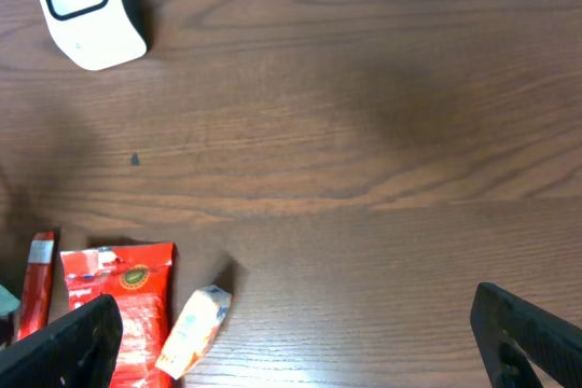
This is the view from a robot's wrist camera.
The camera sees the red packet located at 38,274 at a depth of 37.2 cm.
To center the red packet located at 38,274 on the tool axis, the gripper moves 27.0 cm left and 16.4 cm down.
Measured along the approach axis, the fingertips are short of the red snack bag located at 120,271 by 21.5 cm.
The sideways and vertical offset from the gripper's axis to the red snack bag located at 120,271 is 17.1 cm left and 14.8 cm down.
